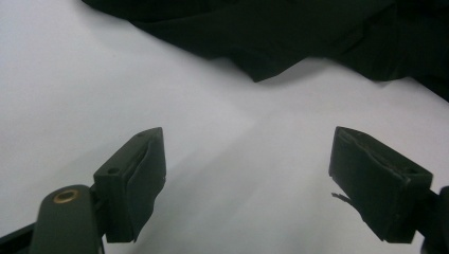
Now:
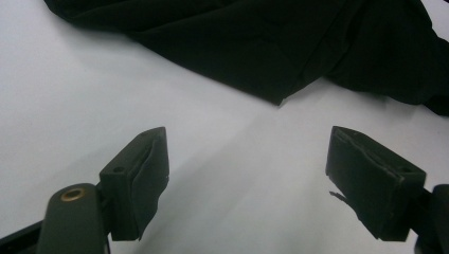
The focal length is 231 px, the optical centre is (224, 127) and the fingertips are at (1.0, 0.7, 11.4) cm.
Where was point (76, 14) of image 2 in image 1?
[99, 1]
